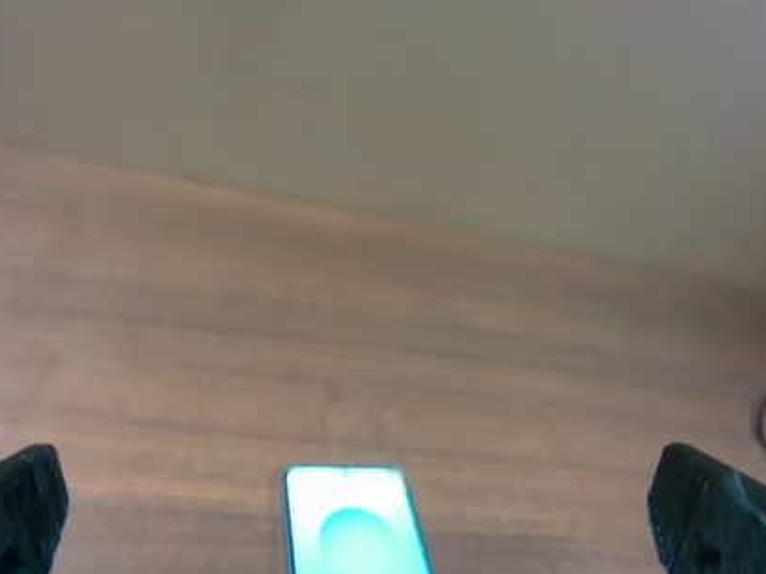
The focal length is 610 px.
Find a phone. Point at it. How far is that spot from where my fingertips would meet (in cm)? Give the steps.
Where the fingertips would meet: pixel (356, 476), depth ~ 9.5 cm
Phone: pixel (355, 541), depth ~ 30.0 cm
Ahead = object depth - fingertip depth = 30.0 - 9.5 = 20.5 cm
Right of the fingertips ~ -0.3 cm
Down from the fingertips ~ 10.5 cm
Total distance = sqrt(ahead**2 + right**2 + down**2) = sqrt(20.5**2 + (-0.3)**2 + 10.5**2) = 23.0 cm
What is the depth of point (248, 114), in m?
0.585
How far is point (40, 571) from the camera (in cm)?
8.8
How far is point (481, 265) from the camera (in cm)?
61.8
